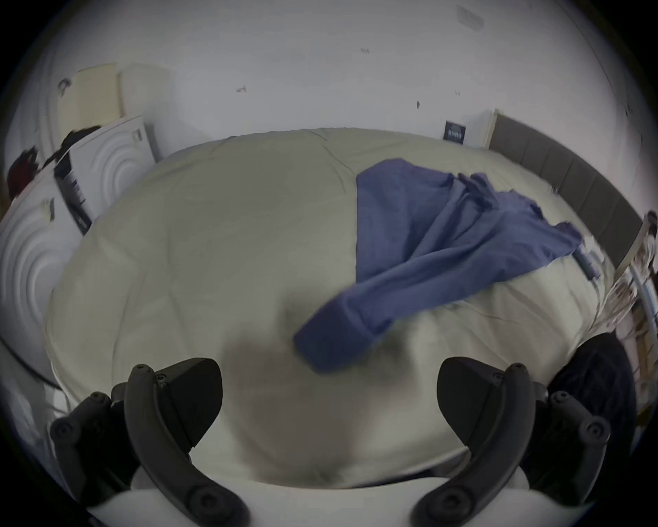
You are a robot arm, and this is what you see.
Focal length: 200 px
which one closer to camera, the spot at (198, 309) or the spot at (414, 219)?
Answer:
The spot at (198, 309).
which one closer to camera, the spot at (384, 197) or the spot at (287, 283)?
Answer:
The spot at (287, 283).
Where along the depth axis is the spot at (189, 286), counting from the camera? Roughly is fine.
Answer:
18 centimetres.
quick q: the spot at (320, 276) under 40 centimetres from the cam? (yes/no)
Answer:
Yes.
